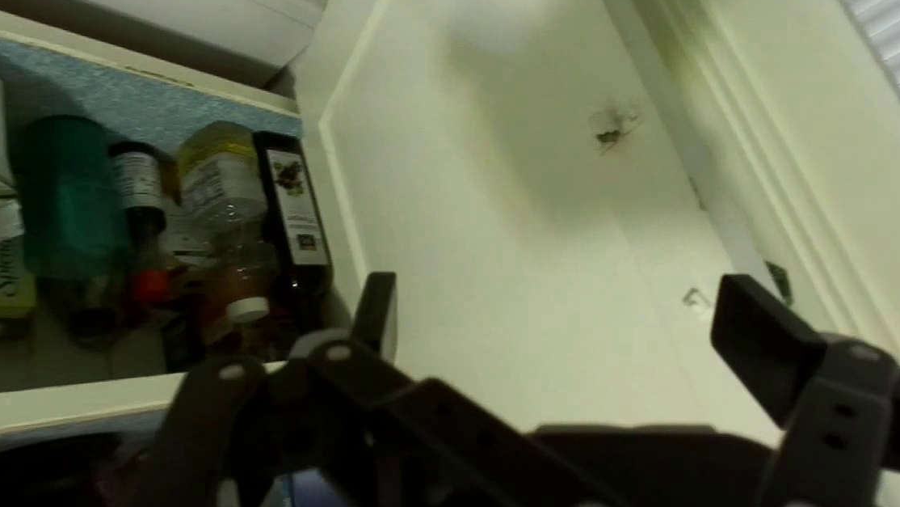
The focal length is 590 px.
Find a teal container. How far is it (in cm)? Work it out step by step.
Location: (77, 237)
Edge pixels: (55, 117), (82, 280)
Apparent size = sqrt((82 - 55)^2 + (280 - 117)^2) = 165 px
Actual size: about 16.3 cm
Depth = focal length * actual size / apparent size = 590 * 16.3 / 165 = 58.3 cm
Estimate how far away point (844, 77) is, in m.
0.457
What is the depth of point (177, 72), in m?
0.587
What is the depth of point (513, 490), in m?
0.073
